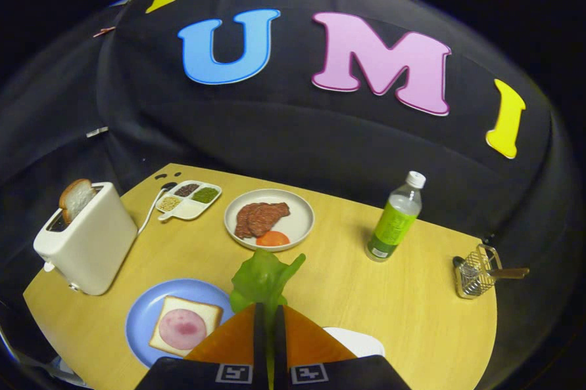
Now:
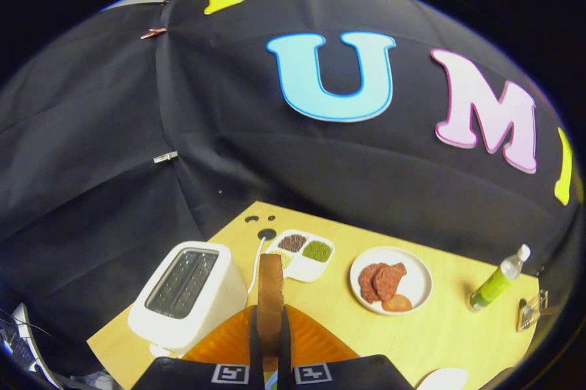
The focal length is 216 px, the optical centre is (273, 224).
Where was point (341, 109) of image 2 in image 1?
[226, 74]
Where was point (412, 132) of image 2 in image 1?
[294, 85]
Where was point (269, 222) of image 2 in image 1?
[174, 178]
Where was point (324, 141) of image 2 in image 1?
[217, 102]
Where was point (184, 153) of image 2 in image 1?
[113, 128]
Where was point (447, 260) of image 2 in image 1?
[344, 206]
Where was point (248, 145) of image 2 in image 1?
[161, 114]
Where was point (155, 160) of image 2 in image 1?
[87, 135]
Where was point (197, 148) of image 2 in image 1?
[124, 122]
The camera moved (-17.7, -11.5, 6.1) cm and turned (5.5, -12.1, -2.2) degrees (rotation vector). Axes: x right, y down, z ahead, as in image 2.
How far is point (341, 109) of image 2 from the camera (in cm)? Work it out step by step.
In image 1: (226, 74)
Lens distortion: too large to triangulate
Estimated depth ≈ 46.0 cm
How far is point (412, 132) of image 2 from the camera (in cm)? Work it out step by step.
In image 1: (294, 85)
Lens distortion: too large to triangulate
Estimated depth ≈ 40.0 cm
